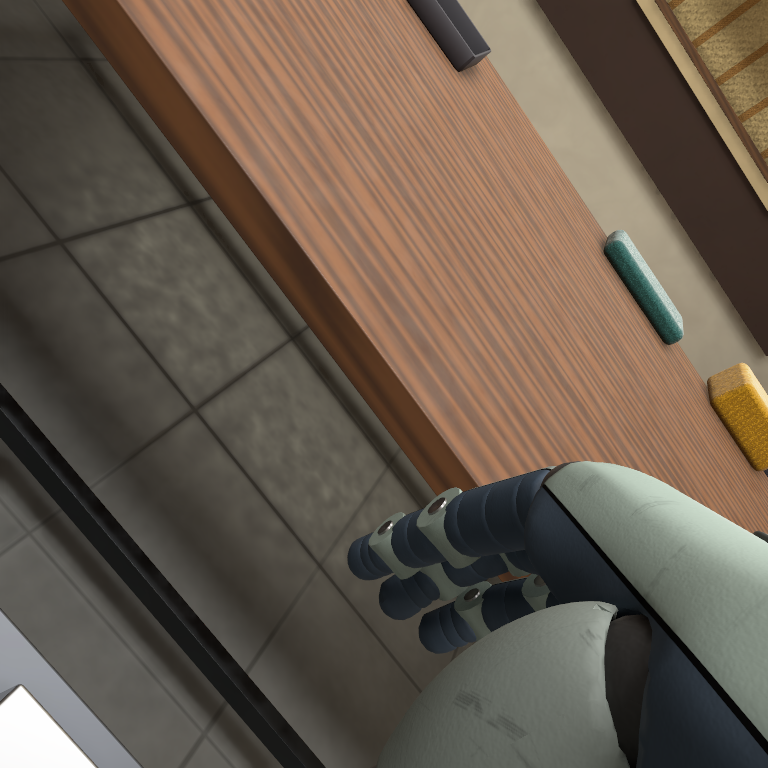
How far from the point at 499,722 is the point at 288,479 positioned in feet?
5.54

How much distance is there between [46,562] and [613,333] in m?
1.19

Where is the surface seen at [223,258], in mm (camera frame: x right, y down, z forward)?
(-477, -373, 1955)

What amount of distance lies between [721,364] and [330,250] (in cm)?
498.3

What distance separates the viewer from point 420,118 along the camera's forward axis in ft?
3.59

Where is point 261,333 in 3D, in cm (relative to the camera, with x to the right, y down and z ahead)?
(-35.8, -14.8, 192.4)

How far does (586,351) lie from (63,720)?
3.451 feet

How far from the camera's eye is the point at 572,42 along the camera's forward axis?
4337mm

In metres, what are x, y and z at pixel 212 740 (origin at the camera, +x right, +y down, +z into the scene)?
(-0.327, 0.679, 1.253)

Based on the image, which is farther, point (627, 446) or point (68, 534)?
point (68, 534)

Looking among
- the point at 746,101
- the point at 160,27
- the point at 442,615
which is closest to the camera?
the point at 442,615

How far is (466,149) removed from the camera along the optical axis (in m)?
1.21

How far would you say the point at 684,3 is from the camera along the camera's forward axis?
13.203ft

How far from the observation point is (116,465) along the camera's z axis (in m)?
1.37

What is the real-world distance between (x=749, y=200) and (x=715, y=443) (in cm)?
341.9

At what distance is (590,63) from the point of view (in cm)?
434.9

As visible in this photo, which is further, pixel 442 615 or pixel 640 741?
pixel 442 615

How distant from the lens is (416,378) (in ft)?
2.23

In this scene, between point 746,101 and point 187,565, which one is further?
point 746,101

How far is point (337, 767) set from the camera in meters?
1.43

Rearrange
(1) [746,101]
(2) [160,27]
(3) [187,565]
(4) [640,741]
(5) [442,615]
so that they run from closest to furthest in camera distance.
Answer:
(4) [640,741], (5) [442,615], (2) [160,27], (3) [187,565], (1) [746,101]

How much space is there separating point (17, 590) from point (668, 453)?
120.5cm

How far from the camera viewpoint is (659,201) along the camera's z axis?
462.9cm
